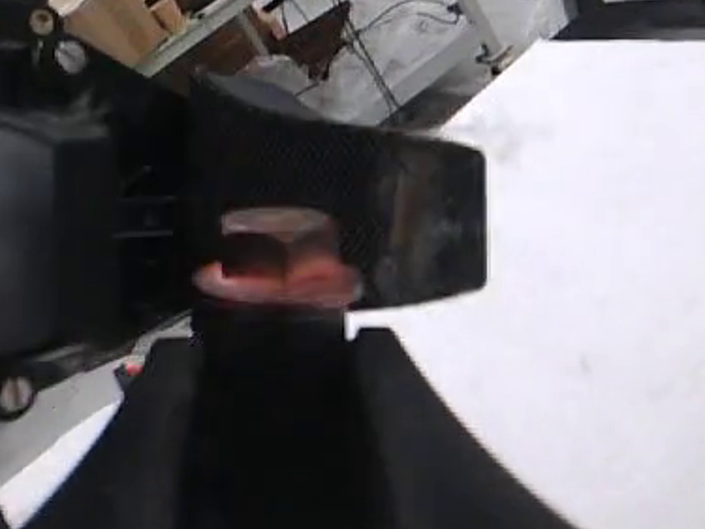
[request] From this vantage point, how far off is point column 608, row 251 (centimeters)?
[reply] 55.9 centimeters or so.
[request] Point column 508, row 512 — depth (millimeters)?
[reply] Looks like 87 millimeters.
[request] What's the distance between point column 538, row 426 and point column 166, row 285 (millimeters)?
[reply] Around 342 millimeters.
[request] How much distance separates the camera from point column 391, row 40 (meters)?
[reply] It's 2.591 meters away.
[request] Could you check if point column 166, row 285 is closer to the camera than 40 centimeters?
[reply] Yes.
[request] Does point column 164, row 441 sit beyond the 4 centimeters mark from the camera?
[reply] Yes.
